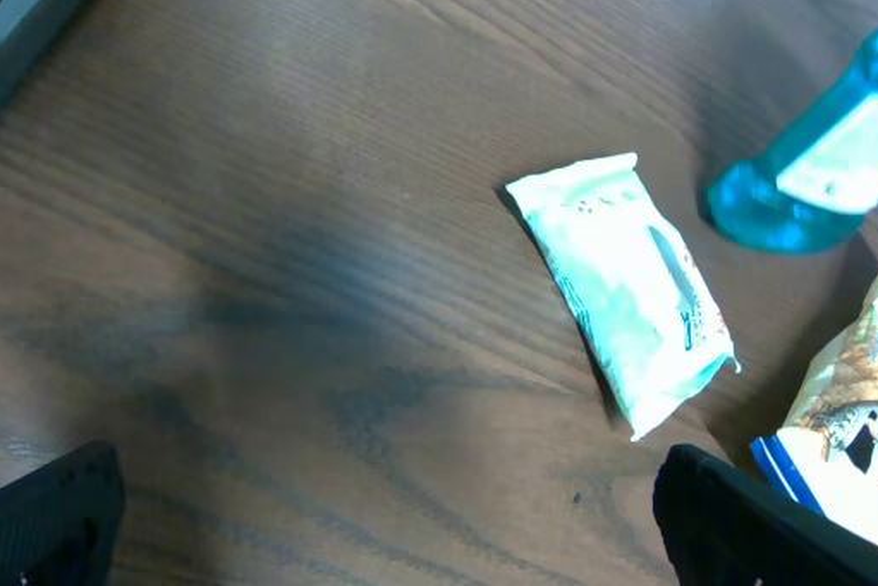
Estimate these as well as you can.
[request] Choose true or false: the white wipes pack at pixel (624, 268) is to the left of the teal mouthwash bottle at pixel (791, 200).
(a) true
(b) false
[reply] (a)
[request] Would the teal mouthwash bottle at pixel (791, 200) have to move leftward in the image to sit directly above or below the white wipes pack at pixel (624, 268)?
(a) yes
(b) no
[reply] (a)
